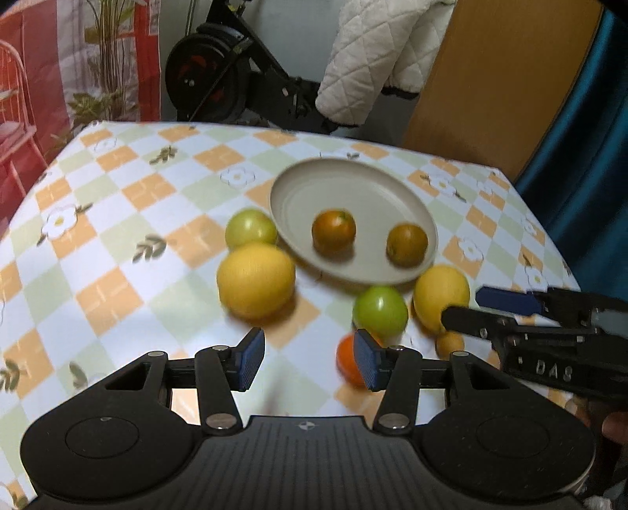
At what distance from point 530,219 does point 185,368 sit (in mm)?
632

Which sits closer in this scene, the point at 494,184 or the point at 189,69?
the point at 494,184

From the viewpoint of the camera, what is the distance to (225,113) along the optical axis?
3.690 ft

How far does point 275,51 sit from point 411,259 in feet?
4.318

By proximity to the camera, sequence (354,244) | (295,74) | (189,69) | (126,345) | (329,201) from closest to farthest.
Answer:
1. (126,345)
2. (354,244)
3. (329,201)
4. (189,69)
5. (295,74)

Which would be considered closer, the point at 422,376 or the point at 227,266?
the point at 422,376

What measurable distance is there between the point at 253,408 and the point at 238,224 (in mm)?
155

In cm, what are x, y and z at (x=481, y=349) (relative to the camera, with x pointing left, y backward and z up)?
(-18.7, -26.6, -9.0)

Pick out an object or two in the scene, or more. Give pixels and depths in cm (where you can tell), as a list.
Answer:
- blue curtain [581,157]
- beige plate [298,188]: 34.6 cm

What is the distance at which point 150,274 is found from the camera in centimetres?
25.0

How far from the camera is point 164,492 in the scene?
0.036m

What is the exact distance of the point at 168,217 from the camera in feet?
0.970

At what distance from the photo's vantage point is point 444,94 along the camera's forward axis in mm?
534

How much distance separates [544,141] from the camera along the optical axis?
479 mm

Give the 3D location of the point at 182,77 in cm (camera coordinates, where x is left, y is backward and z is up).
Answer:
(55.8, -102.5, 84.4)

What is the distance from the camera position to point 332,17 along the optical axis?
0.911 m

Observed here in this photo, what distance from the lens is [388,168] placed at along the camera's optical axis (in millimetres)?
441

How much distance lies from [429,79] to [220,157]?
505 millimetres
